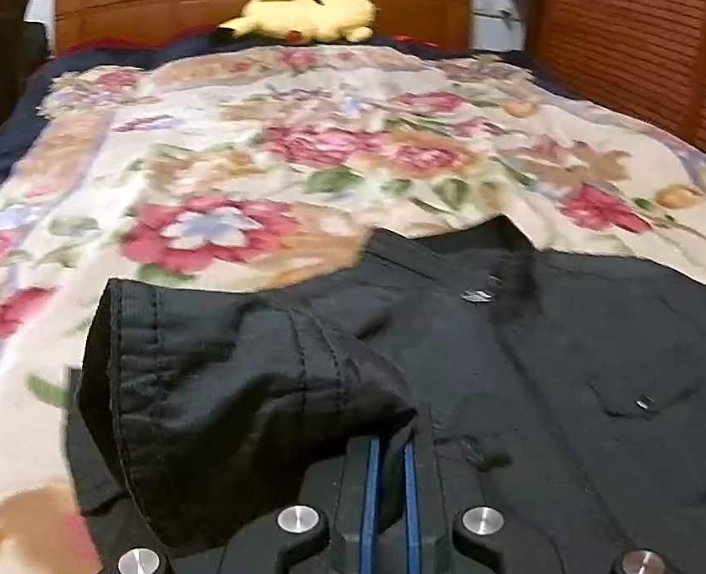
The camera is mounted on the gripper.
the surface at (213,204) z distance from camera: 58.4 cm
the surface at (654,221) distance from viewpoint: 60.3 cm
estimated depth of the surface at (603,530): 24.9 cm
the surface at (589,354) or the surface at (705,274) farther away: the surface at (705,274)
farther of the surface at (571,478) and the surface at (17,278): the surface at (17,278)
